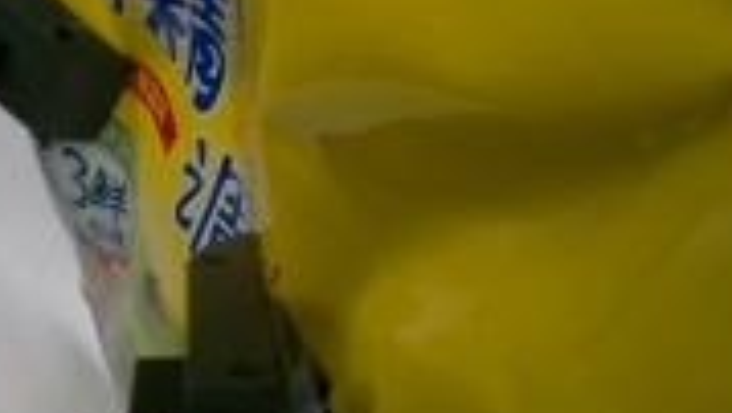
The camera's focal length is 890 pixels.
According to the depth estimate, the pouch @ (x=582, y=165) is 5.9 cm from the camera.
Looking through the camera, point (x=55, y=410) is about 23.5 cm away.
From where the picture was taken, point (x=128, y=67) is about 13.7 cm away.
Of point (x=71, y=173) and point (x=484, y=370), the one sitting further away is point (x=71, y=173).
